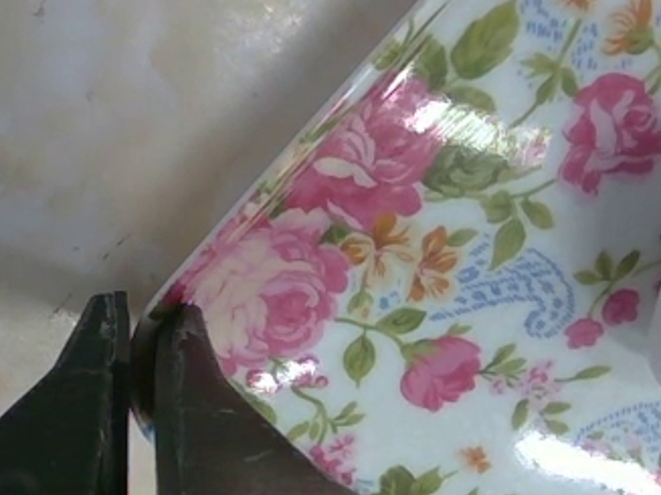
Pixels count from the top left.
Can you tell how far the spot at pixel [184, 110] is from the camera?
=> 0.134 m
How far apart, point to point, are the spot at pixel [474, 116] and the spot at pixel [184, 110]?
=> 0.046 m
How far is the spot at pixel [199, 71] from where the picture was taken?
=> 0.132 m
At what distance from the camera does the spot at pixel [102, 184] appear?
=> 0.137 m
